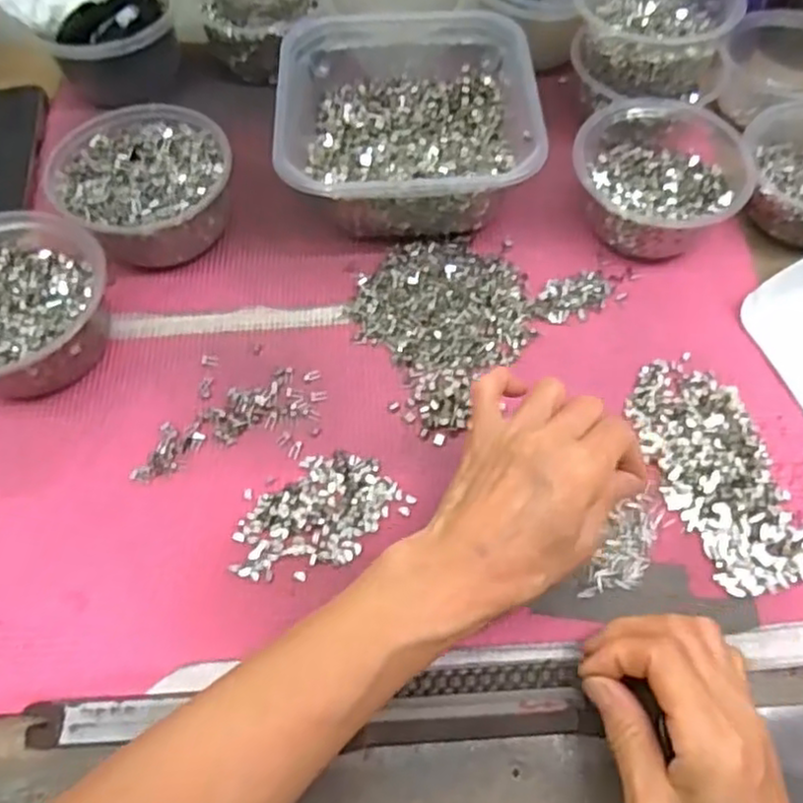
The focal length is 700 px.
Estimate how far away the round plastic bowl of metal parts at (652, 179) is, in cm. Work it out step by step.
Edges: (574, 171), (754, 171)
Actual size ≈ 12.5 cm
Apparent size = 754 - 574 = 180 px
Depth = focal length · actual size / apparent size = 700 · 12.5 / 180 = 48.6 cm
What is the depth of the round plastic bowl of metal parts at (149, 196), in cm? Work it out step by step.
Edges: (42, 186), (229, 186)
Actual size ≈ 12.7 cm
Apparent size = 229 - 42 = 187 px
Depth = focal length · actual size / apparent size = 700 · 12.7 / 187 = 47.5 cm
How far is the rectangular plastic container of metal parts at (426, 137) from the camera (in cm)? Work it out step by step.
Edges: (273, 127), (546, 127)
Actual size ≈ 19.5 cm
Apparent size = 546 - 273 = 273 px
Depth = focal length · actual size / apparent size = 700 · 19.5 / 273 = 50.0 cm
